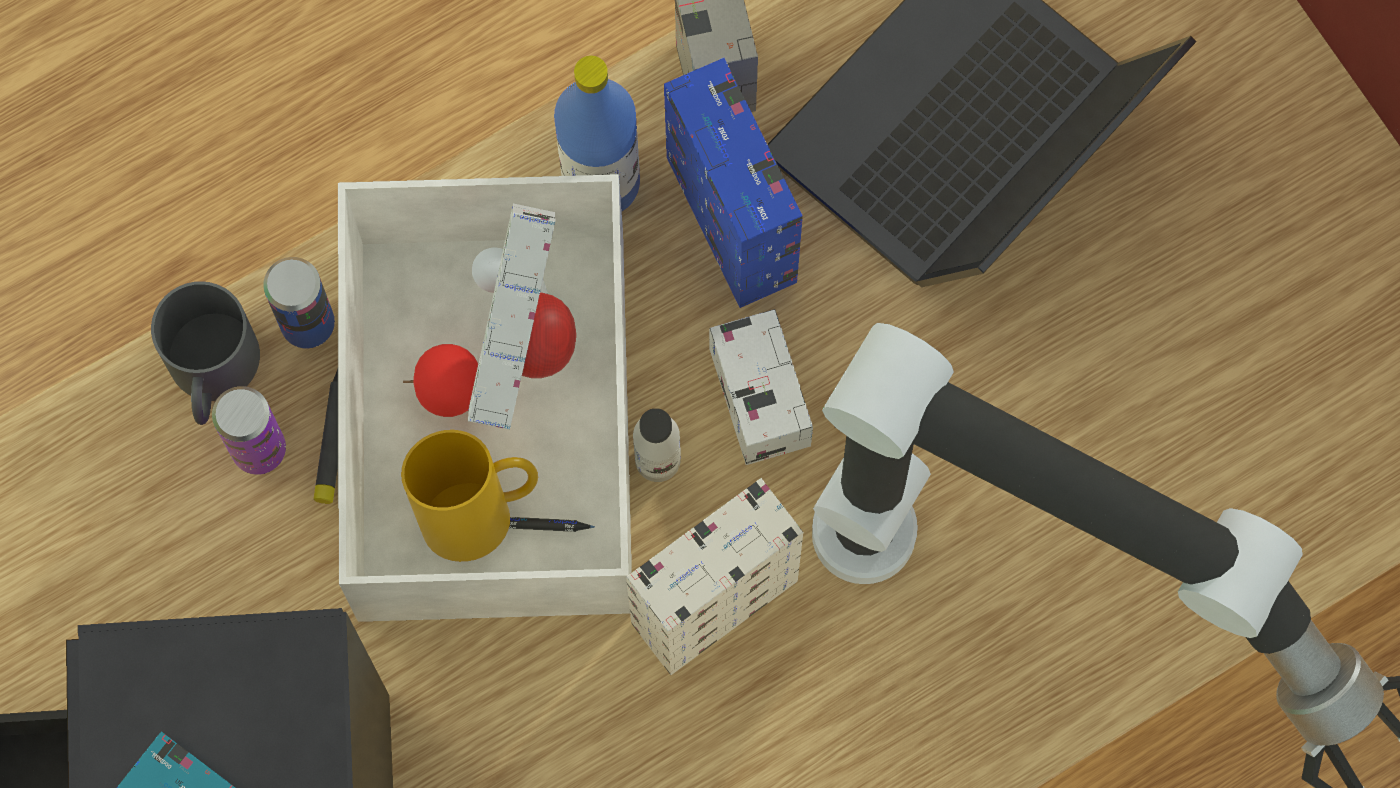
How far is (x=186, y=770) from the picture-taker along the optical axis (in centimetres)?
272.8

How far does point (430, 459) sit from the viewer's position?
3160 mm

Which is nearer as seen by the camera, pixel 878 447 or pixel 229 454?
pixel 878 447

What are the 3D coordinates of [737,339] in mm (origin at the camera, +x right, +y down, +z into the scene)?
(35, -51, 3183)

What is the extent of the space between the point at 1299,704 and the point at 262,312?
1.069 m

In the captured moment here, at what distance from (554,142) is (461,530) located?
426mm

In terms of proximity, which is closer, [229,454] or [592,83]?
[592,83]

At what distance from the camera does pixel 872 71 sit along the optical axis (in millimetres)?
3320

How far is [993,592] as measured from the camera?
3193 millimetres

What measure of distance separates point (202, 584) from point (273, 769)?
0.474 meters

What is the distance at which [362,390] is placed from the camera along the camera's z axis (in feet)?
10.611

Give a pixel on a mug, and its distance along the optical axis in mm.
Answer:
[205,342], 3257 mm

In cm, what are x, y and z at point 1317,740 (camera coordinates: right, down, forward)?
(53.1, 29.8, 290.0)

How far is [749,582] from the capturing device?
303.0 cm

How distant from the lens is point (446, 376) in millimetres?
3177

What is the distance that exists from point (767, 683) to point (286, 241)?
103.7 cm

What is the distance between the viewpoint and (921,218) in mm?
3278
